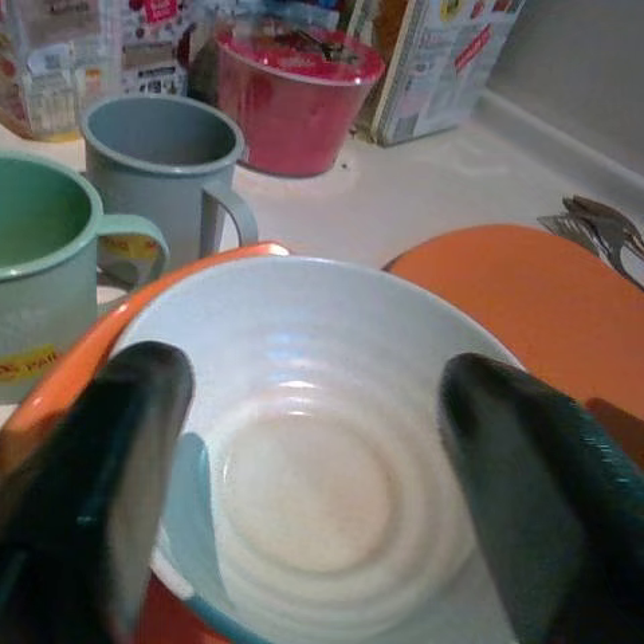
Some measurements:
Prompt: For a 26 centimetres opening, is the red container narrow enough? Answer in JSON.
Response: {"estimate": true}

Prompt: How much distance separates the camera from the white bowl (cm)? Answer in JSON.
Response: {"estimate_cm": 20.9}

